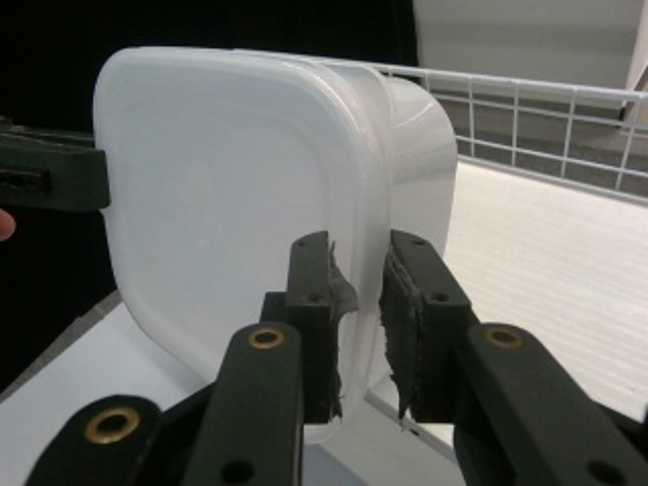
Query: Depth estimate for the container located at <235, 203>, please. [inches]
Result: 5.7 inches
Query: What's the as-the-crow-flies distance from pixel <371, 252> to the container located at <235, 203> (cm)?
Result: 6.0 centimetres
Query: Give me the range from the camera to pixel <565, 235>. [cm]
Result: 20.5 centimetres
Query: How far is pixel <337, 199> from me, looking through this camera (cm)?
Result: 10.5 centimetres
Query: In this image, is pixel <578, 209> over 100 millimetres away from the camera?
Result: yes
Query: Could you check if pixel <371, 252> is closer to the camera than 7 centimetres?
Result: no
